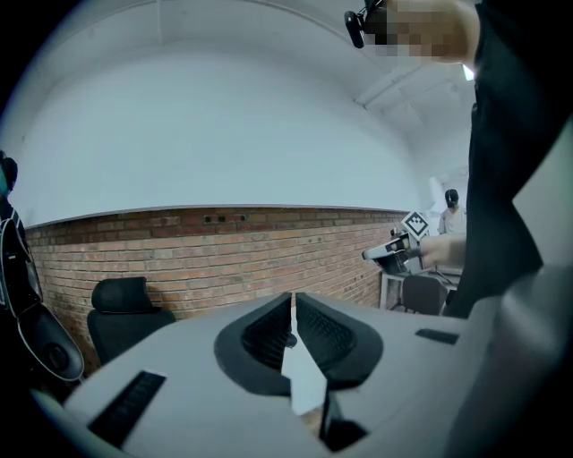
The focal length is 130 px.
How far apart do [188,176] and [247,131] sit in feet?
1.344

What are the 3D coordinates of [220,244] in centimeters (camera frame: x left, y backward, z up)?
(37.5, -71.0, -9.2)

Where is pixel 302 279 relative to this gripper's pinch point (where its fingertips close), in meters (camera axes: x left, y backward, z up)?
(-0.094, -0.801, -0.307)

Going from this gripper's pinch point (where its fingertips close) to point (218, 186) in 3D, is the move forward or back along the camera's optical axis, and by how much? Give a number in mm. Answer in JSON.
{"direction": "forward", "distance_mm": 479}

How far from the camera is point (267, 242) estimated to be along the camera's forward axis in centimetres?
82.5

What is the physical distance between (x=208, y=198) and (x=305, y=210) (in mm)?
629

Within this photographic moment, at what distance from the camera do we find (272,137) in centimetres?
71.6

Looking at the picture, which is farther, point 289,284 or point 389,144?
point 389,144

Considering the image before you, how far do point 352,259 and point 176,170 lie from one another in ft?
4.558

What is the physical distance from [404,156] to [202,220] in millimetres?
2872

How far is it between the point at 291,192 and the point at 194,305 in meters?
0.851

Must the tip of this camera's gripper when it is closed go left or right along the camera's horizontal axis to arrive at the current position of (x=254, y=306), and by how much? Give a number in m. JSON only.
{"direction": "left", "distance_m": 0.029}

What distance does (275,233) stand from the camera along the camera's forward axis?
850 millimetres

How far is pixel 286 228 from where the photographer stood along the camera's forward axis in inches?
34.76

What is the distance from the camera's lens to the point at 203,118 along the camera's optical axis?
1.805ft

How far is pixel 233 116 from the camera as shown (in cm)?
61.8

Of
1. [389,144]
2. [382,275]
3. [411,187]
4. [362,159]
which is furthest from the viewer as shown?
[411,187]

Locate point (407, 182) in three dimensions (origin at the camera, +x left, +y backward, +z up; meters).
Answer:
(-1.843, -1.615, 0.698)

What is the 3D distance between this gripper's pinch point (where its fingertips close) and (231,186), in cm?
63.1

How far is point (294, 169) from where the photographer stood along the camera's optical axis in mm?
764

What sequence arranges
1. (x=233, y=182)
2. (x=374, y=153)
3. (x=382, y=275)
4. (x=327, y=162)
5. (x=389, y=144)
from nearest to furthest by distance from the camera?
(x=233, y=182) < (x=327, y=162) < (x=374, y=153) < (x=382, y=275) < (x=389, y=144)

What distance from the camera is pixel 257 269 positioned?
2.583ft

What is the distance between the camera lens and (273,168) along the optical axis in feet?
2.331

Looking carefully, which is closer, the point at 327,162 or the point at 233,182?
the point at 233,182

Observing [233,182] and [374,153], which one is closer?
[233,182]

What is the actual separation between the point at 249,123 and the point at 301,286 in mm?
1098

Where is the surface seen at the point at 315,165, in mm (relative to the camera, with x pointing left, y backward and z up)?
(-184, -835, 412)
